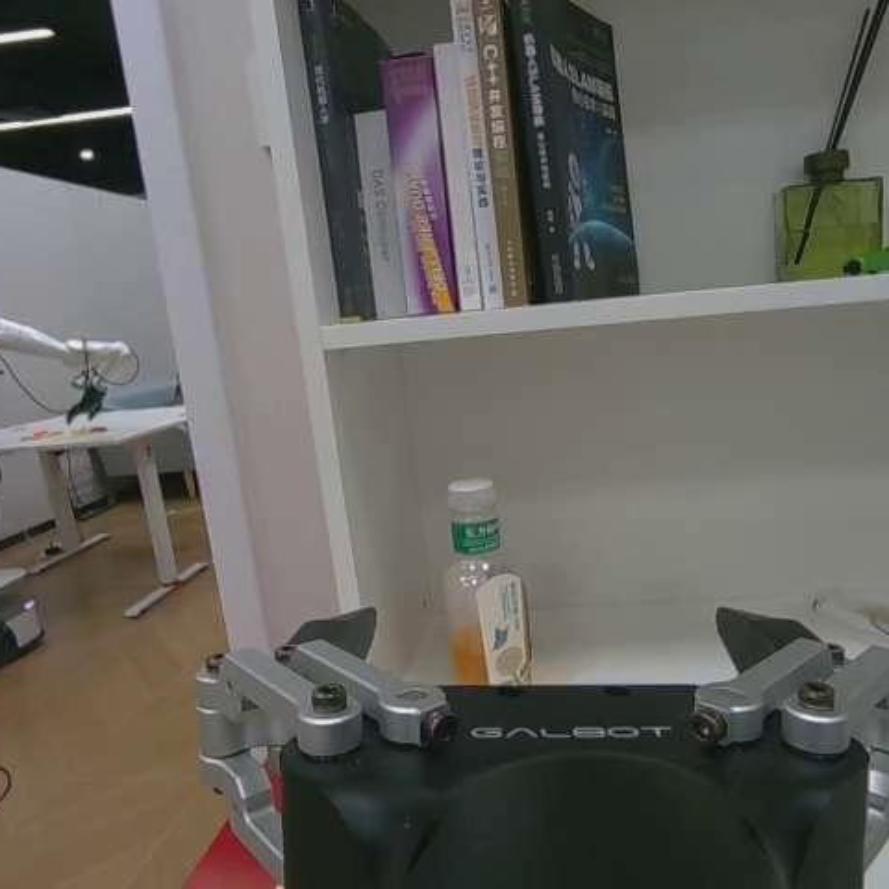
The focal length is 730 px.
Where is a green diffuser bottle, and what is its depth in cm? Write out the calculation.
Position in the image: (826, 217)
Edges: (776, 215), (882, 215)
Size in pixels = 882 - 776 = 106 px
Physical size ≈ 9.6 cm
Distance = focal length · physical size / size in pixels = 730 · 9.6 / 106 = 66.1 cm
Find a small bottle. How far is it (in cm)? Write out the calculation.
Position in the image: (480, 582)
Edges: (444, 587), (520, 577)
Size in pixels = √((520 - 444)² + (587 - 577)²) = 77 px
Physical size ≈ 6.6 cm
Distance = focal length · physical size / size in pixels = 730 · 6.6 / 77 = 62.6 cm
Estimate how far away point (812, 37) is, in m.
0.69
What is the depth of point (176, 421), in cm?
270.6
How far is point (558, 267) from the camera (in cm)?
57.9
